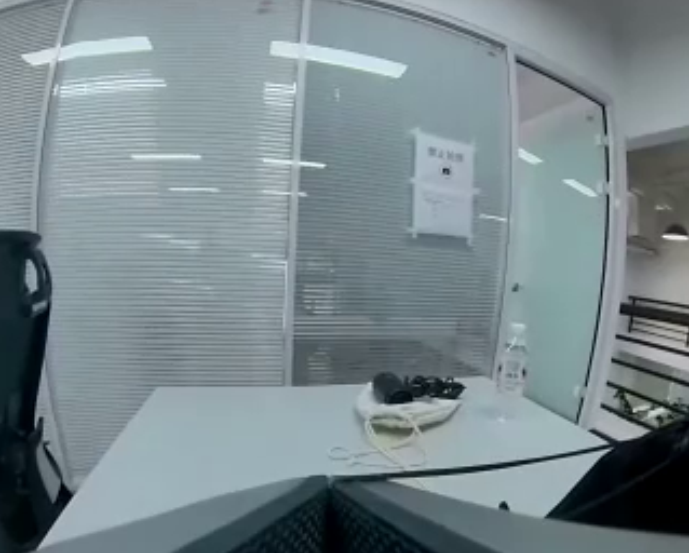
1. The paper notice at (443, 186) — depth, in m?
1.49 meters or so.
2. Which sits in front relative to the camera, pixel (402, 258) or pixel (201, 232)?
Pixel (201, 232) is nearer the lens.
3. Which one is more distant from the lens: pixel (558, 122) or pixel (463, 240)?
That's pixel (558, 122).
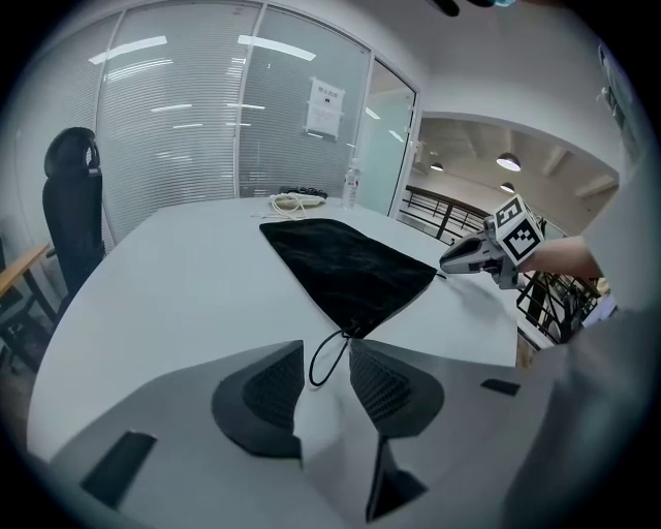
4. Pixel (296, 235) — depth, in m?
0.34 meters or so.
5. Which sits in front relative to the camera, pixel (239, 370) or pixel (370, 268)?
Pixel (239, 370) is nearer the lens.
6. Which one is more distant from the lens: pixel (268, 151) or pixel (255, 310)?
That's pixel (268, 151).
